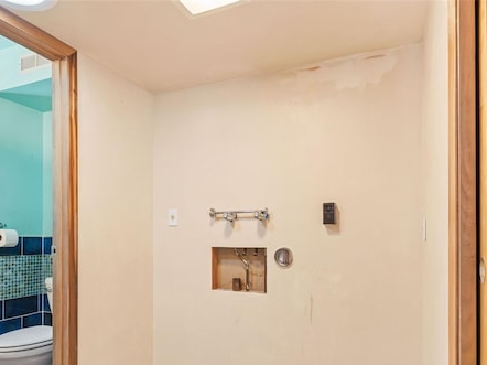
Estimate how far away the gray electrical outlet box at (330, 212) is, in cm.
208.8
